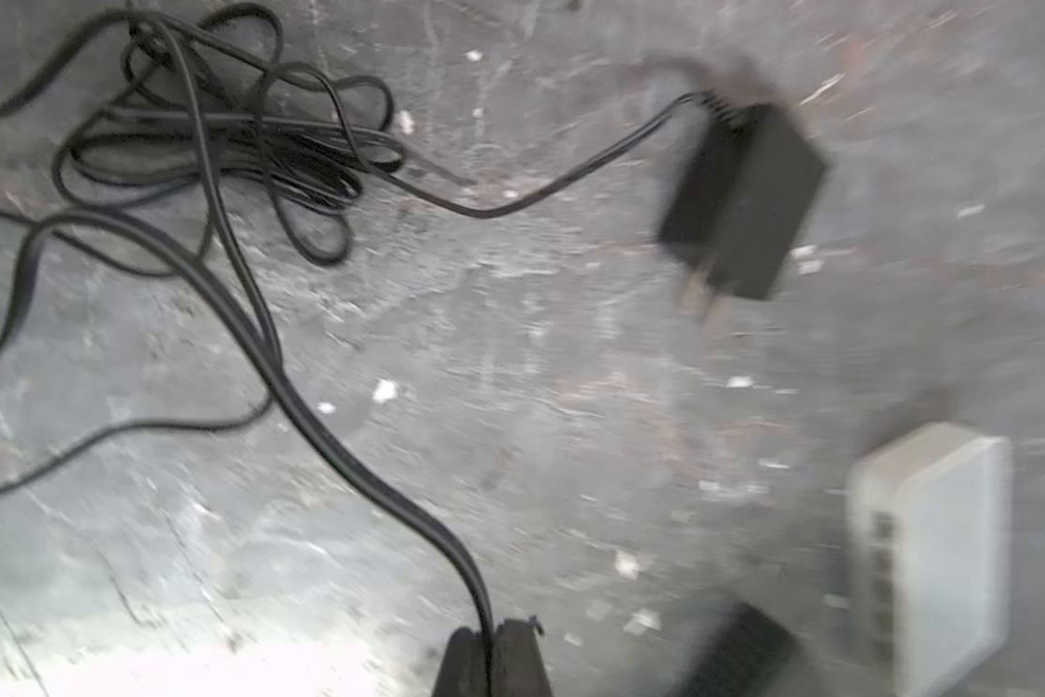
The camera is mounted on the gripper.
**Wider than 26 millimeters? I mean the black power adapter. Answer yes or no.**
Yes

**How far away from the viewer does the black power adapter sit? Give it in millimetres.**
190

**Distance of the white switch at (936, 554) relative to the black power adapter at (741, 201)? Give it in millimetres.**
192

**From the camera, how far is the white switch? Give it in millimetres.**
270

